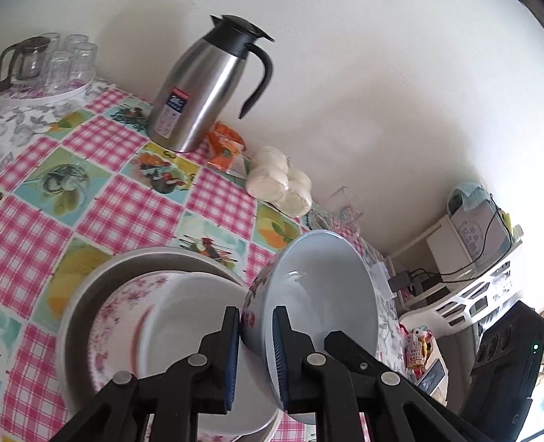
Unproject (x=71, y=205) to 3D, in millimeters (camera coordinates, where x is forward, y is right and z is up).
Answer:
(238, -258, 29)

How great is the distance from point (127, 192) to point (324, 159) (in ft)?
1.594

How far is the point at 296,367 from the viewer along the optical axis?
0.076 metres

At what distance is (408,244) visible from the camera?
0.787 m

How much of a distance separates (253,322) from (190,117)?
392 mm

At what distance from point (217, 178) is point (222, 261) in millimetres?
180

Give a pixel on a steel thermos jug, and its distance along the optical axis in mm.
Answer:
[207,88], 360 mm

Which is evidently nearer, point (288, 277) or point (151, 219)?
point (288, 277)

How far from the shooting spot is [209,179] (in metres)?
0.442

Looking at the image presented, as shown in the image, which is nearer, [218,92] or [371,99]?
[218,92]

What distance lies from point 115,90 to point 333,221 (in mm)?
609

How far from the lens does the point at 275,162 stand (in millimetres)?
492

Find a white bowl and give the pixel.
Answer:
(192, 319)

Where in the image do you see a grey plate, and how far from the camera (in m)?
(74, 327), 0.131 m

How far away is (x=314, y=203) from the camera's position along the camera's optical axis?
0.650m

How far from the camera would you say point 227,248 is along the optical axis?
371mm

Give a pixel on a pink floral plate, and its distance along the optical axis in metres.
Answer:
(116, 323), 0.172 metres

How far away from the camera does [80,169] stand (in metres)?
0.273

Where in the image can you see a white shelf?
(486, 271)

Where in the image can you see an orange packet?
(225,148)

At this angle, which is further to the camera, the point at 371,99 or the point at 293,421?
the point at 371,99

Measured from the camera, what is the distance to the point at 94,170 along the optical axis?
11.38 inches

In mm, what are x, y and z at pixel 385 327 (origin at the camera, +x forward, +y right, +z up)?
(546, 302, -268)
